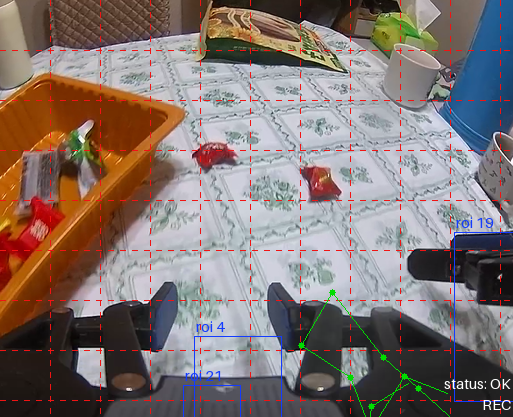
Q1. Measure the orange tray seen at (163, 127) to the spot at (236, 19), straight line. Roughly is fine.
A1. Roughly 36 centimeters.

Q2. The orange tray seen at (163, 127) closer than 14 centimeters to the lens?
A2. Nope.

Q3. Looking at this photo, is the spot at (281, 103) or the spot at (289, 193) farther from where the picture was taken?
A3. The spot at (281, 103).

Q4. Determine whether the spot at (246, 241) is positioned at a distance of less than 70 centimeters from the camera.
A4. Yep.

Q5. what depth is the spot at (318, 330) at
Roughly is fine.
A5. Roughly 8 centimeters.

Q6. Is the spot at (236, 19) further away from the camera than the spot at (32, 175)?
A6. Yep.

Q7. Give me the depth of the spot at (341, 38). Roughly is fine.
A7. Roughly 61 centimeters.

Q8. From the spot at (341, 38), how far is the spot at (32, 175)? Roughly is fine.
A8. Roughly 63 centimeters.

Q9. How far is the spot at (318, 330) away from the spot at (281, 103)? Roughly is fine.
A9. Roughly 37 centimeters.

